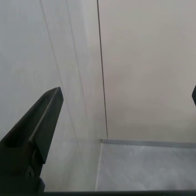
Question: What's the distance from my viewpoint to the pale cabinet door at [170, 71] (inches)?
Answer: 19.0 in.

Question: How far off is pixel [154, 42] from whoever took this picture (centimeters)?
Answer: Around 43.5 cm.

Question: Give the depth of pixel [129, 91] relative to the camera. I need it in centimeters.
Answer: Close to 55.2 cm.

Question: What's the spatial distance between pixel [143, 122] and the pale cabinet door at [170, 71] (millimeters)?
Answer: About 231 mm.

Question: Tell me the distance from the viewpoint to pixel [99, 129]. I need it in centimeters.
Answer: 70.1 cm from the camera.

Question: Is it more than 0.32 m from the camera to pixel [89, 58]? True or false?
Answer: true

